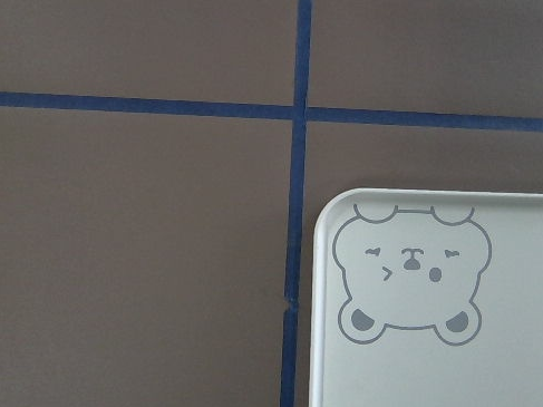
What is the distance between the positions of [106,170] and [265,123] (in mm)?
117

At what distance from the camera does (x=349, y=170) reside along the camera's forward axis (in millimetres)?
368

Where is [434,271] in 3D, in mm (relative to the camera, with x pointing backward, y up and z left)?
(-370, -48, -115)

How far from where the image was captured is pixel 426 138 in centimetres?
36.9

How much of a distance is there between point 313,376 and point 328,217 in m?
0.110

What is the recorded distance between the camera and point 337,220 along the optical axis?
366 mm

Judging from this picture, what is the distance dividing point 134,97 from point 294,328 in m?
0.198

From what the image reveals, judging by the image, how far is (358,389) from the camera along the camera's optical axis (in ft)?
1.211

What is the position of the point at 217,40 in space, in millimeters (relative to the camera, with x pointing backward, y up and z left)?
(-362, 115, 38)

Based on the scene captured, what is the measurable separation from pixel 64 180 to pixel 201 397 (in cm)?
18.1

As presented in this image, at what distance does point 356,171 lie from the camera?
0.368 metres

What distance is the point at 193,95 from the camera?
36.3cm

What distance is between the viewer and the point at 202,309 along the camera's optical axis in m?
0.367

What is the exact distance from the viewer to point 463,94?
1.212 ft

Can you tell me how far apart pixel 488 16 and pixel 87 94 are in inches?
11.41

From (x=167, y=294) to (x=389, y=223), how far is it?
164 mm

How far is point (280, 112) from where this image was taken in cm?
36.5

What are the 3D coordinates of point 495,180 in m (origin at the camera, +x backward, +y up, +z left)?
(-0.372, 0.017, -0.160)
